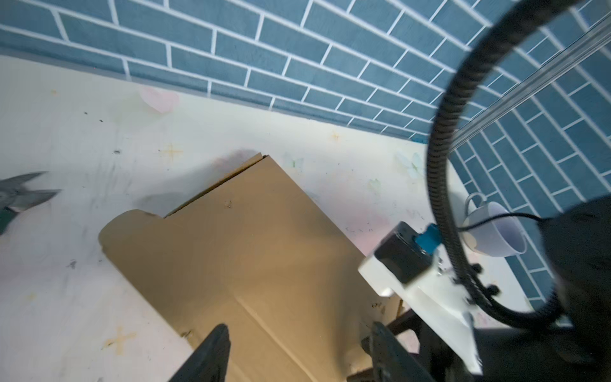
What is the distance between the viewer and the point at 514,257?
61.1 centimetres

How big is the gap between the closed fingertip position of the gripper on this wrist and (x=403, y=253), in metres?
0.102

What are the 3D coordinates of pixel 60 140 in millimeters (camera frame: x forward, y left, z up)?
(255, 281, 77)

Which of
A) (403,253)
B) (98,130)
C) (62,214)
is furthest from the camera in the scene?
(98,130)

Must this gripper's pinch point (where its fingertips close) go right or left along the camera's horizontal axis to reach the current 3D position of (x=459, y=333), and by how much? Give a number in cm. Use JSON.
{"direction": "right", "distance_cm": 11.2}

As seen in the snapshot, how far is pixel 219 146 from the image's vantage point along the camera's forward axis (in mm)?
344

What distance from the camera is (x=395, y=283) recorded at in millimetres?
162

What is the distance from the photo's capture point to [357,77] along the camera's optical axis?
1.478ft

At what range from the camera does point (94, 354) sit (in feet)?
0.634

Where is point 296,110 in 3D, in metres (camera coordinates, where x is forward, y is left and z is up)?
(0.494, 0.002, 0.210)

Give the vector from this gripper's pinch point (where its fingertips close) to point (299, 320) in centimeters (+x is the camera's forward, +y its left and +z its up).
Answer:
(12.9, -0.4, -5.8)

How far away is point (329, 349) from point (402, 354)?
0.578ft

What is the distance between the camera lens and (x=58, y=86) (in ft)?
0.922

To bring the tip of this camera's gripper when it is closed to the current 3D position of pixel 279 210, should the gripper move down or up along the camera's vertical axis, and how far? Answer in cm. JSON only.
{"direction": "up", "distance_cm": 4.8}

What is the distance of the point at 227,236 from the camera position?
23.1cm

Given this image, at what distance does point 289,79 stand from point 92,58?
31.0 centimetres

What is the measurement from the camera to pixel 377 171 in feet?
1.640

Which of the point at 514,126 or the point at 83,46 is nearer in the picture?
the point at 83,46

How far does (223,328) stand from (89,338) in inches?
7.97

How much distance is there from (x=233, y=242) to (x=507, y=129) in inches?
32.66

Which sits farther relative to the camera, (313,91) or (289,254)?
(313,91)

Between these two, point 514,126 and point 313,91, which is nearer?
point 313,91

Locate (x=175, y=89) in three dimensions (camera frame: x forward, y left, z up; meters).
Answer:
(0.365, 0.208, 0.190)

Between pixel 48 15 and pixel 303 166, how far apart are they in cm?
38.7

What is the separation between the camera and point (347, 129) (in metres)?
0.519

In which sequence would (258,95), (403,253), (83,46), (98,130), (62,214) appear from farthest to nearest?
(258,95) → (83,46) → (98,130) → (62,214) → (403,253)

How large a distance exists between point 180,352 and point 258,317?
0.091m
